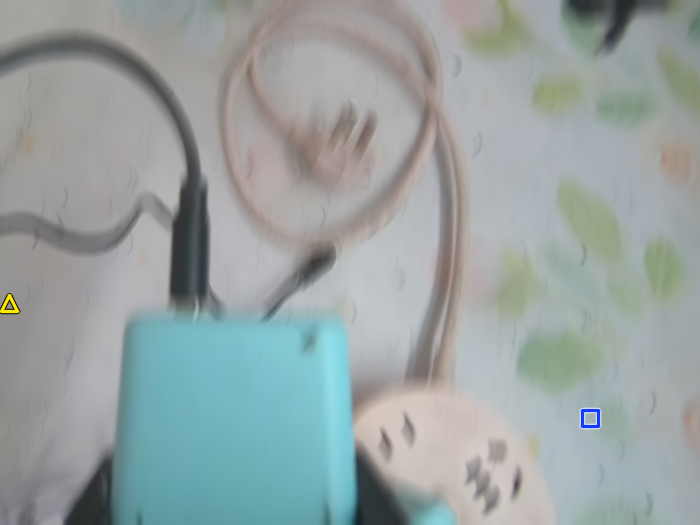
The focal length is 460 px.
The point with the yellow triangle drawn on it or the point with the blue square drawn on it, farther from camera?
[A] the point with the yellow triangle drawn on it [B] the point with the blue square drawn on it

[B] the point with the blue square drawn on it

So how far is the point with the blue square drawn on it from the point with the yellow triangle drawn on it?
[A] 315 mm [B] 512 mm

[A] 315 mm

